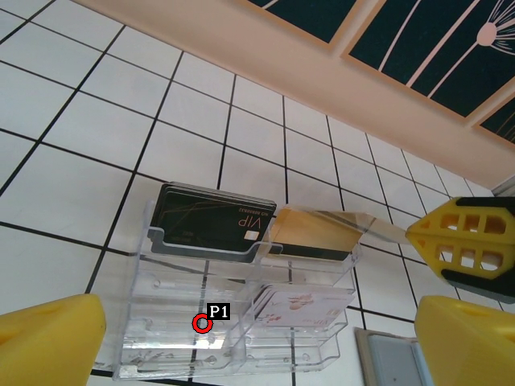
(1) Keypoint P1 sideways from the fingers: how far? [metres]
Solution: 0.05 metres left
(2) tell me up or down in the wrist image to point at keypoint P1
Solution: down
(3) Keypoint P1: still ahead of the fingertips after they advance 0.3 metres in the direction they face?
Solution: nope
